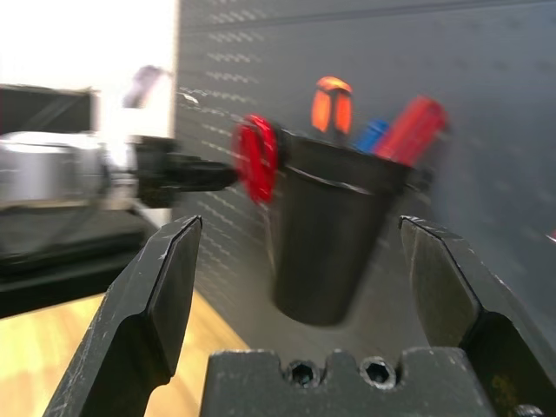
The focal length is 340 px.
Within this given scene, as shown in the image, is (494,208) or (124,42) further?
(124,42)

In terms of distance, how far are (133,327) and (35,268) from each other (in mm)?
849

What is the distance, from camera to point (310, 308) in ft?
0.750

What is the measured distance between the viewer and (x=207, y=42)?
1.618 feet

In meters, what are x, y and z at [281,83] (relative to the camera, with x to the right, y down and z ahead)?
(0.006, -0.137, 0.381)

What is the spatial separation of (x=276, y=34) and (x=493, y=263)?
12.24 inches

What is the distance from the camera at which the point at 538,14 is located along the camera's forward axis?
20.6cm

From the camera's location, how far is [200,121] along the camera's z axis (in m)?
0.528

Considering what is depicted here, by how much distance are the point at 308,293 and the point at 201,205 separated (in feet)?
1.151

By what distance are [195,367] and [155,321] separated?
1.309ft

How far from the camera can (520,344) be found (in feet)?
0.223

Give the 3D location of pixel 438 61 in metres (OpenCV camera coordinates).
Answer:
(0.119, -0.107, 0.250)

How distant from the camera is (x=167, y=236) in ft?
0.338

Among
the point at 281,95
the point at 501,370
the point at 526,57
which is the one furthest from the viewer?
the point at 281,95

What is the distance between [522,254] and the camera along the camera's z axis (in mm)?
219

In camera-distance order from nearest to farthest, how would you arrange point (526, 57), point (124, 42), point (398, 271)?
1. point (526, 57)
2. point (398, 271)
3. point (124, 42)

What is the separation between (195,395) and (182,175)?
25.8cm

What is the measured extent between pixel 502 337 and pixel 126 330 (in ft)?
0.270

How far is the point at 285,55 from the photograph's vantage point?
0.373 metres

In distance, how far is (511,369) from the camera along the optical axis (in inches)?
2.75

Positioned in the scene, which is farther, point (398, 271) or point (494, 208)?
point (398, 271)

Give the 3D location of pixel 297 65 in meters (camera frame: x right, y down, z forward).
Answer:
(0.023, -0.148, 0.360)

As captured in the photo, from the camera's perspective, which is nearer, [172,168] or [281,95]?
[172,168]
